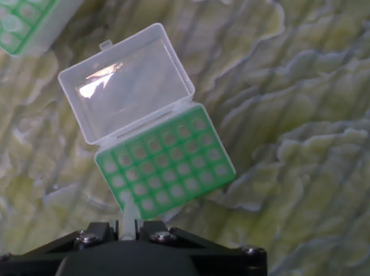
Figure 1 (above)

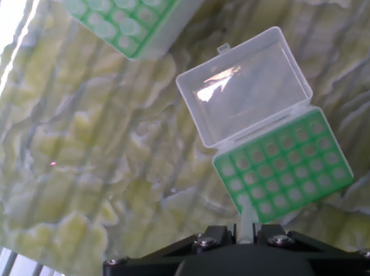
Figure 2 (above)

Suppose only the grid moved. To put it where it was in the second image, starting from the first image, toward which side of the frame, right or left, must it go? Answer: right
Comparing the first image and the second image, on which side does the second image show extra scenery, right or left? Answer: left
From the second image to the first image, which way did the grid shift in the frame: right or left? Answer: left
